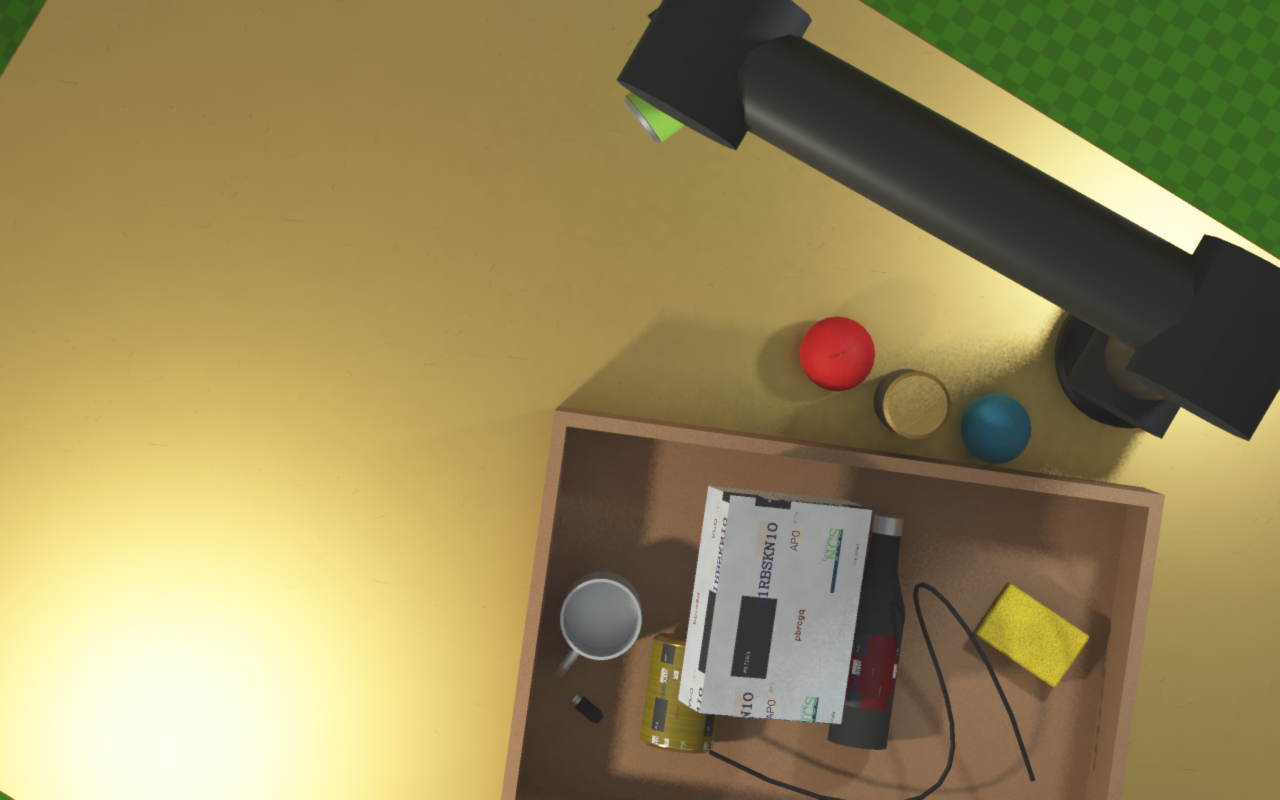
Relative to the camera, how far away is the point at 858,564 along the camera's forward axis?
2678mm

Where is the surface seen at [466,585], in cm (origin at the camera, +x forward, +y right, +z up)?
(282.7, -17.7, -18.9)

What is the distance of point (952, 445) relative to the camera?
9.258 feet

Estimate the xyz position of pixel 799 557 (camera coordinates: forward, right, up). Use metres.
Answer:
(2.657, 0.153, -0.151)

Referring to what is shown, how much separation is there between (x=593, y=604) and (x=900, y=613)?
31.1 cm

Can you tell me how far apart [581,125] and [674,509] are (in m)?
0.40

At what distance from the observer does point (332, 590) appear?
2.83 meters

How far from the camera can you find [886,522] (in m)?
2.78

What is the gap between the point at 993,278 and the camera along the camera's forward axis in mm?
2816

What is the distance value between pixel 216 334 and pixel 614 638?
1.668 ft

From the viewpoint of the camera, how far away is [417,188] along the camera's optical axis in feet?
9.23

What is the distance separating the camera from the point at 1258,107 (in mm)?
3446

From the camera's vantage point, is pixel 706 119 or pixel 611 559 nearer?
pixel 706 119

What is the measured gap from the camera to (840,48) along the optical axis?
2.81m

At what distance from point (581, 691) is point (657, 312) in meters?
0.39

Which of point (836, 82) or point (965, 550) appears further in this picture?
point (965, 550)

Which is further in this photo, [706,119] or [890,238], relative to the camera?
[890,238]
